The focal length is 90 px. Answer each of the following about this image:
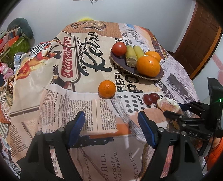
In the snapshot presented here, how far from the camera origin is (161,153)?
0.04 metres

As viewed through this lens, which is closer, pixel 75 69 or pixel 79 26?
pixel 75 69

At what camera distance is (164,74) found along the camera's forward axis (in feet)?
0.89

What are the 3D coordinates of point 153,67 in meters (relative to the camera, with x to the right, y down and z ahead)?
(0.100, -0.054, 0.183)

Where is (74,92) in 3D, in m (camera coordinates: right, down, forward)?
(-0.083, 0.007, 0.181)

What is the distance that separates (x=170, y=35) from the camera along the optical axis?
1253mm

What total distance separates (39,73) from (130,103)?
24.5 centimetres

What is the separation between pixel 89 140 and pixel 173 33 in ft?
7.26

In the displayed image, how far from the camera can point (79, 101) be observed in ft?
0.56

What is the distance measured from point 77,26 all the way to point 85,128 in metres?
0.48

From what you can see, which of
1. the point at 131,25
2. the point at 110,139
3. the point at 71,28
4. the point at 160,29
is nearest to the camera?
the point at 110,139

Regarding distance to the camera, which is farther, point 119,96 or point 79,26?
point 79,26

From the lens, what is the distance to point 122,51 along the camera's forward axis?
0.24 metres

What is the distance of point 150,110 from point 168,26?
1881mm

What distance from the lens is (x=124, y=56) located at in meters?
0.28

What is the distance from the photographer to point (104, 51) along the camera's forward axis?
295mm

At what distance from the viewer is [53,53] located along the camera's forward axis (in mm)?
219
